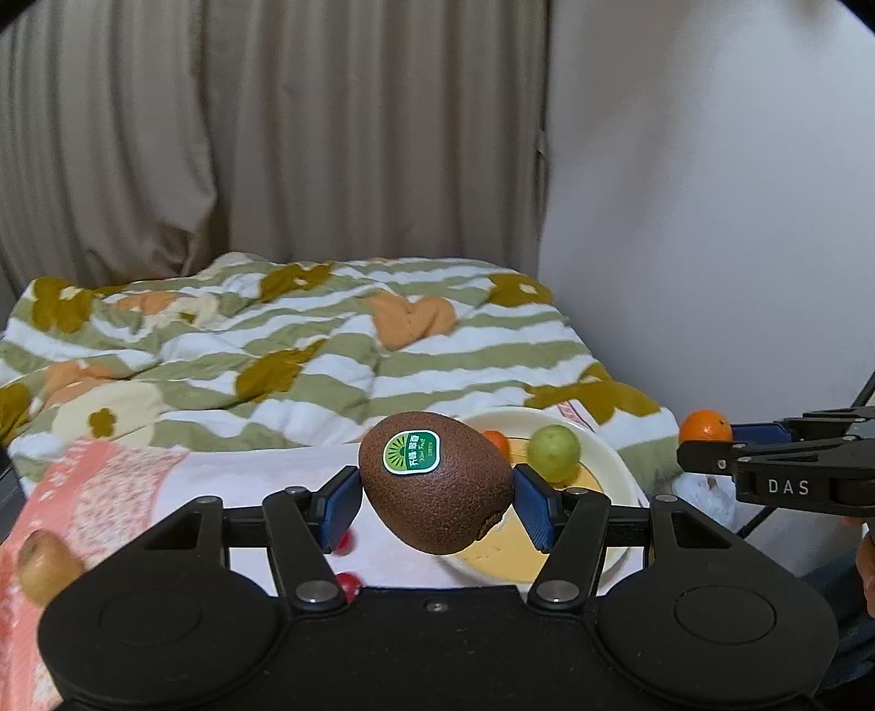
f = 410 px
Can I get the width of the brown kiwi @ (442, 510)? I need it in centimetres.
About 5.6 centimetres.
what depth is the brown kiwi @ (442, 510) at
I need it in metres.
About 0.130 metres.
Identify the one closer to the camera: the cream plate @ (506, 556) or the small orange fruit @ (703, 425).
The small orange fruit.
